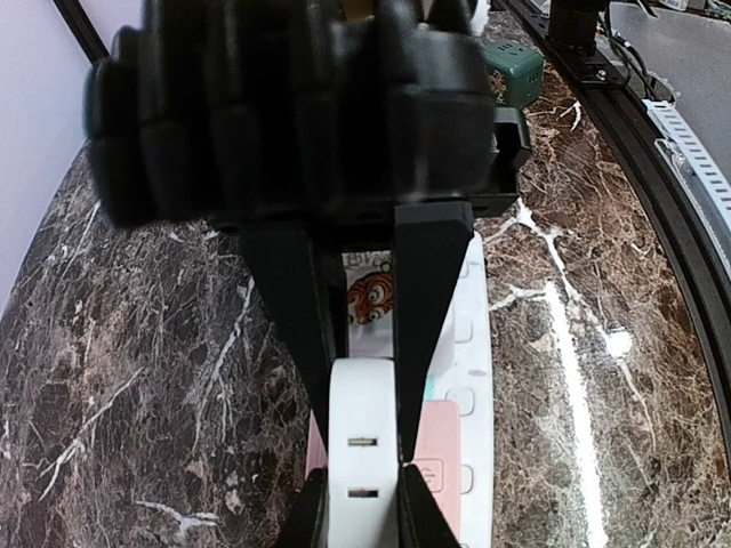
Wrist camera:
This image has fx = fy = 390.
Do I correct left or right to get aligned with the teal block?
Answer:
right
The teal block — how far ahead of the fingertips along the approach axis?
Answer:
29.4 centimetres
